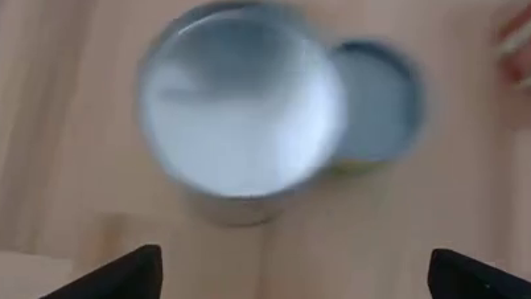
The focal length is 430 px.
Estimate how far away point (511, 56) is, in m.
0.247
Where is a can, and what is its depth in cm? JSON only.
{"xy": [241, 95], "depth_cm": 13.6}
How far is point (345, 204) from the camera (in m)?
0.229
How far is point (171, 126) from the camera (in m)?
0.135
